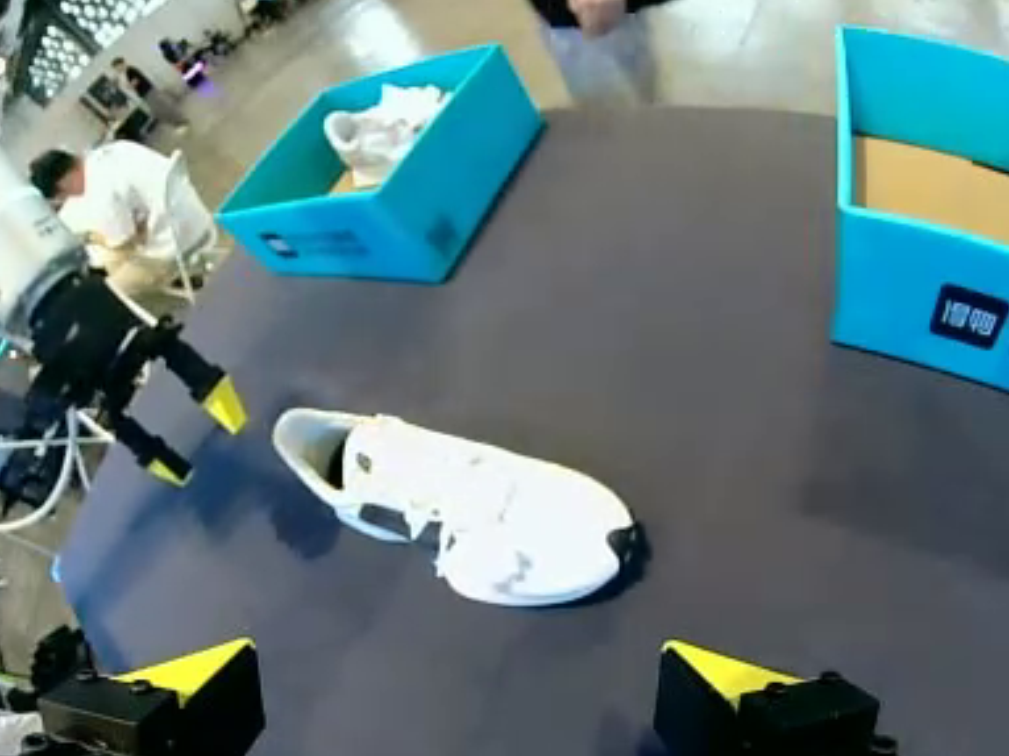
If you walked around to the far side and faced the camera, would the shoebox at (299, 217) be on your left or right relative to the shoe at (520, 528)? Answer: right
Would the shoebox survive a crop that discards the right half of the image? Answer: yes
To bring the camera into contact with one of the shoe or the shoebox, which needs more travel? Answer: the shoebox
